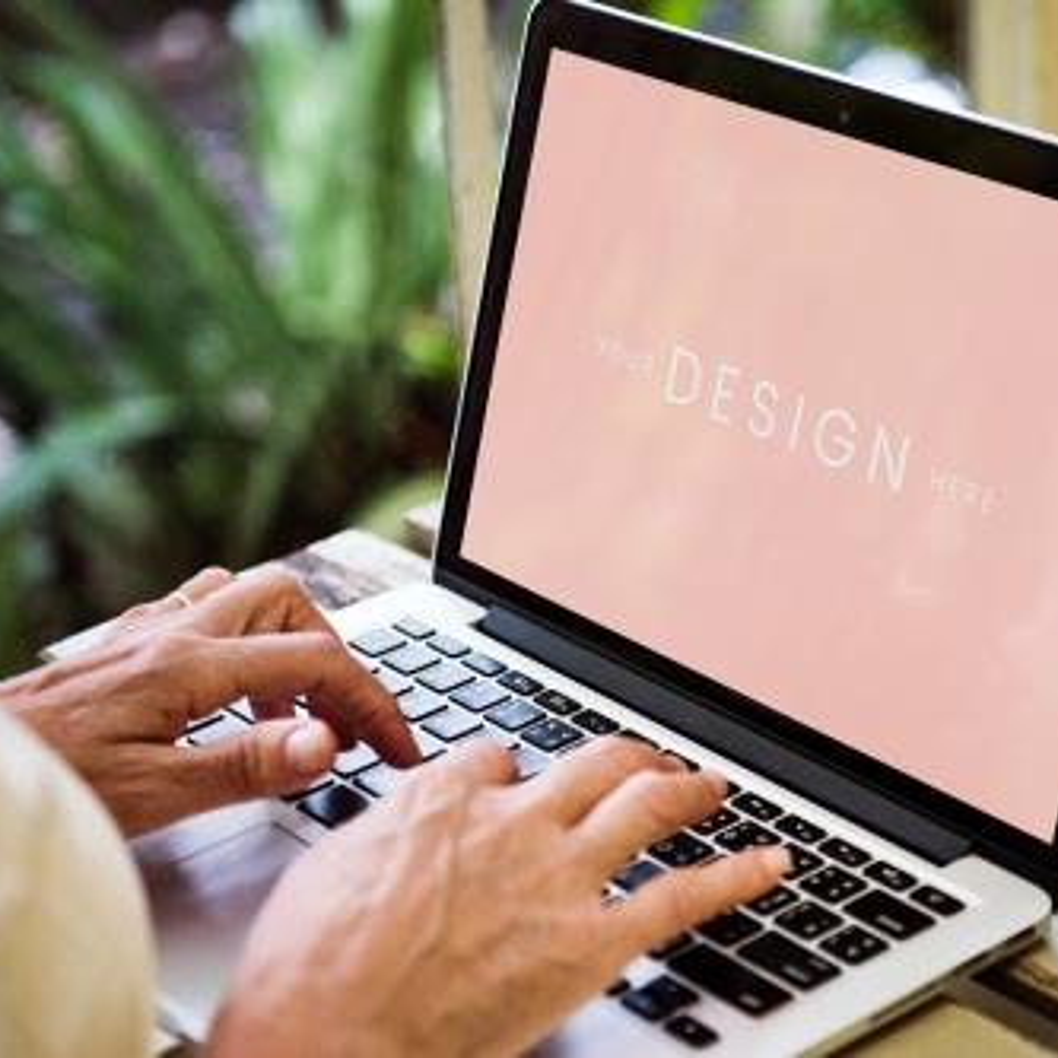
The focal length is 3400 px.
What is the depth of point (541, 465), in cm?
109.2
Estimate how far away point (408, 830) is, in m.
0.899
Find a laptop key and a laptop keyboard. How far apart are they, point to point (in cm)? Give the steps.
Laptop key: pixel (729, 980), depth ≈ 91.5 cm
Laptop keyboard: pixel (722, 948), depth ≈ 92.5 cm
Offset across the image ≈ 0.8 cm
Depth offset = 92.5 - 91.5 = 1.0 cm
Total distance = √(offset across the image² + depth offset²) = √(0.8² + 1.0²) = 1.3 cm
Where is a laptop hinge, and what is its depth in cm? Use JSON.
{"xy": [725, 735], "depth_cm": 102.4}
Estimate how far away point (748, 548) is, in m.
1.027
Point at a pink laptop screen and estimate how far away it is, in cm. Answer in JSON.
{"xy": [824, 427], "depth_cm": 100.9}
